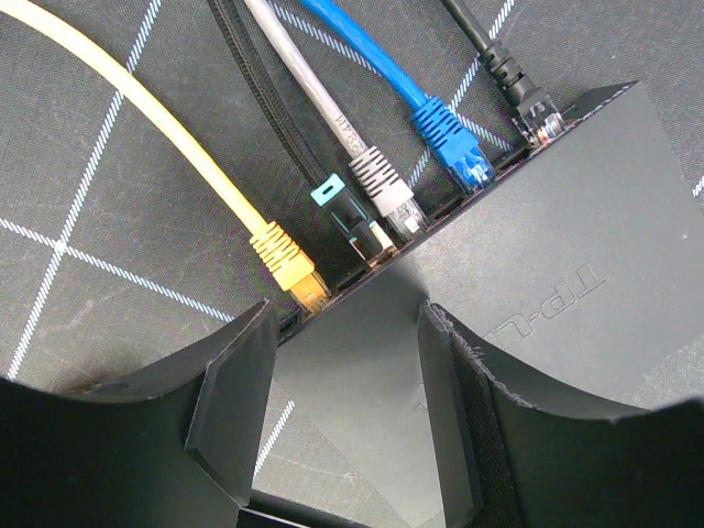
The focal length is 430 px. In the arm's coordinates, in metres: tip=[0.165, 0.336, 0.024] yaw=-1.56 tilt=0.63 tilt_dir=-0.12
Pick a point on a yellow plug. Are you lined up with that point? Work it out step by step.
Yellow plug: at (284, 263)
Spot straight below the gripper: (345, 315)
Error right in the image ≈ -0.021 m
Error up in the image ≈ 0.017 m
Image right, in the arm's axes = (cos(yaw), sin(yaw)) = (cos(-1.56), sin(-1.56)) = (0.011, -1.000)
Image up, in the arm's axes = (-sin(yaw), cos(yaw)) = (1.000, 0.011)
Move = error right * image right + error up * image up = -0.021 * (0.011, -1.000) + 0.017 * (1.000, 0.011) = (0.017, 0.021) m
Goal = tip + move = (0.165, 0.336) + (0.017, 0.021) = (0.182, 0.357) m
Distance to move = sqrt(0.017^2 + 0.021^2) = 0.027 m
Lined up (within 0.02 m)? 0.027 >= 0.02, so no
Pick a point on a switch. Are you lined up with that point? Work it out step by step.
Switch: at (528, 286)
Spot straight below the gripper: (345, 315)
Error right in the image ≈ 0.065 m
Error up in the image ≈ 0.009 m
Image right, in the arm's axes = (cos(yaw), sin(yaw)) = (cos(-1.56), sin(-1.56)) = (0.011, -1.000)
Image up, in the arm's axes = (-sin(yaw), cos(yaw)) = (1.000, 0.011)
Move = error right * image right + error up * image up = 0.065 * (0.011, -1.000) + 0.009 * (1.000, 0.011) = (0.010, -0.065) m
Goal = tip + move = (0.165, 0.336) + (0.010, -0.065) = (0.175, 0.271) m
Distance to move = sqrt(0.010^2 + (-0.065)^2) = 0.066 m
Lined up (within 0.02 m)? 0.066 >= 0.02, so no
